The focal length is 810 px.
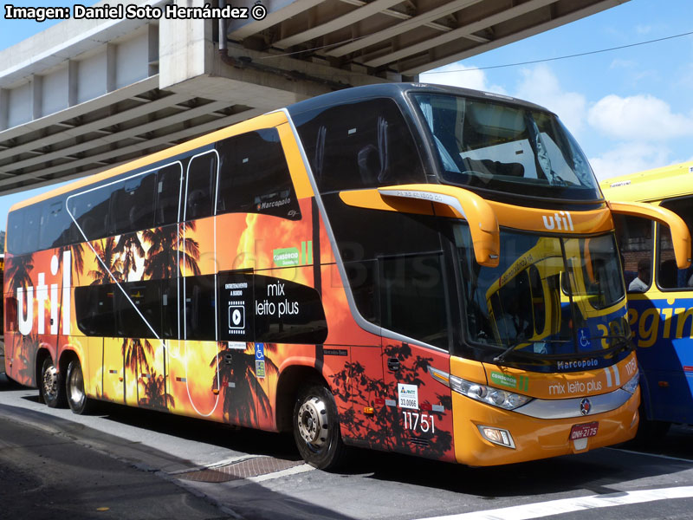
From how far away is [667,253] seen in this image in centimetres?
940

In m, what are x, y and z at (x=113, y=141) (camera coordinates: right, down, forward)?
(-9.49, -4.81, 32.97)

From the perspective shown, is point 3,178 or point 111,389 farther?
point 3,178

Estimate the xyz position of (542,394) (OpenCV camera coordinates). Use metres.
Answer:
(1.78, 1.22, 7.35)

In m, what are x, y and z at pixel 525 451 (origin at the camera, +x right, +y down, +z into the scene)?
(1.60, 1.71, 7.27)

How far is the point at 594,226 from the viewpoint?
8.23 m

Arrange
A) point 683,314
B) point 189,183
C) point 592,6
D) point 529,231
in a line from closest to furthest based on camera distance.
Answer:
point 529,231 → point 683,314 → point 189,183 → point 592,6

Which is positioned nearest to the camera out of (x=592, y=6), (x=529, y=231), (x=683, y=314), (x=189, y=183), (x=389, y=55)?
(x=529, y=231)

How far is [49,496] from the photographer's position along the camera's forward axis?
24.4 feet

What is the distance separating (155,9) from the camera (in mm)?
22797

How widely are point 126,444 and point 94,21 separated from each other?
1689 centimetres

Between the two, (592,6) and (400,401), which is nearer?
(400,401)

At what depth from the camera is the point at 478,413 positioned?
23.5 feet

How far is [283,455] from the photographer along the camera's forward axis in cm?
988

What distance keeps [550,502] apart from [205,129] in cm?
2653

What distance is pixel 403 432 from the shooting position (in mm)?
7727

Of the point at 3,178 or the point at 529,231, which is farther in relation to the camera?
the point at 3,178

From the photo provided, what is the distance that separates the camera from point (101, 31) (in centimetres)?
2402

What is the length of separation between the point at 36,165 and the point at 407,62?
21603mm

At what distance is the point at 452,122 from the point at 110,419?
8440mm

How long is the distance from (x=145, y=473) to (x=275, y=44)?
16.8 metres

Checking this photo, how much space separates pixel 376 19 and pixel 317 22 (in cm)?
157

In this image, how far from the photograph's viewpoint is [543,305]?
7539mm
